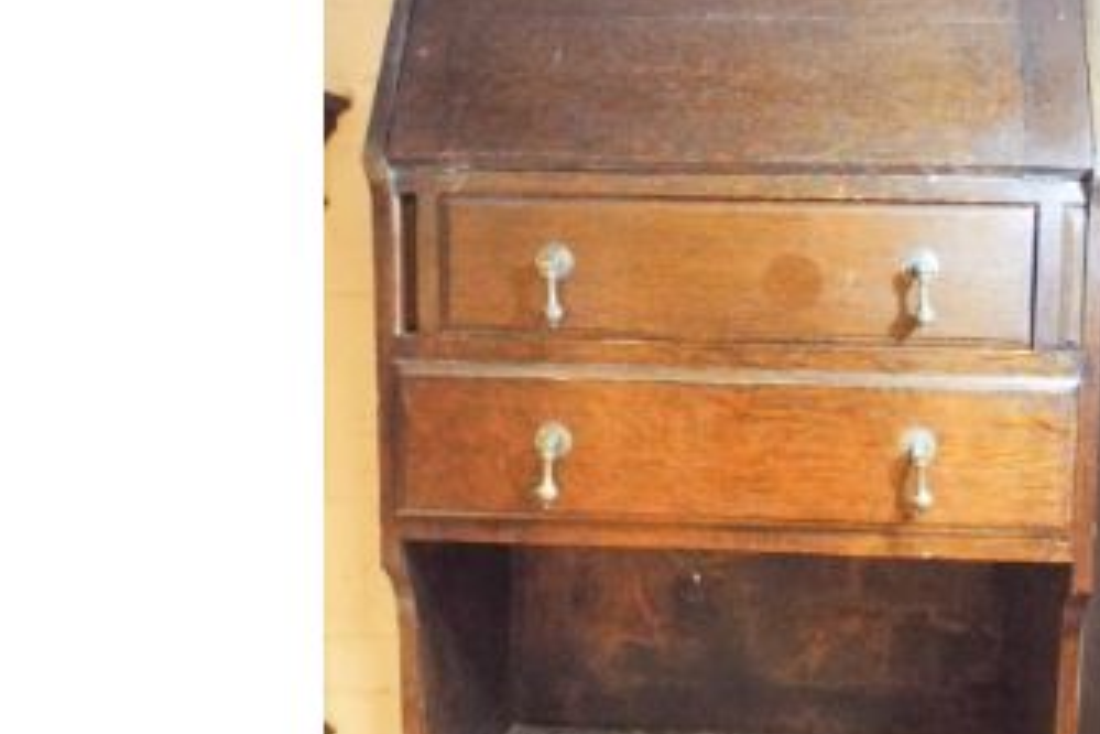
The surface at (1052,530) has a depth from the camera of 1.4 meters.
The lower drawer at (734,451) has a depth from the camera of 1.4 meters.
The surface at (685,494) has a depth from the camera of 1.4 meters.
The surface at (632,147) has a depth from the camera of 1.4 meters.
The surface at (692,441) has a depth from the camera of 1.4 meters.
